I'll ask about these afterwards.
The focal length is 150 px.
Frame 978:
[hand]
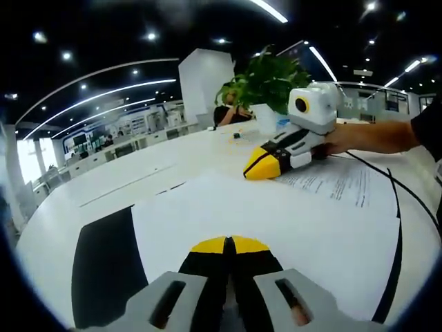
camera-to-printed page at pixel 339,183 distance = 164mm
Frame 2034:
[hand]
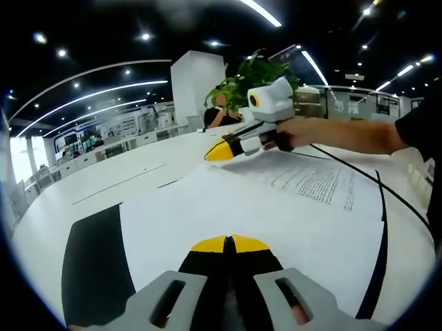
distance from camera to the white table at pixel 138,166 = 404mm
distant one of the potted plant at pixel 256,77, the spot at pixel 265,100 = the potted plant at pixel 256,77
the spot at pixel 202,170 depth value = 292mm
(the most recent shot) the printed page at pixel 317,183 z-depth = 185mm
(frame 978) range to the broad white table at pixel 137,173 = 364mm
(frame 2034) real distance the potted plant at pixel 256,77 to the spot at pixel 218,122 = 944mm
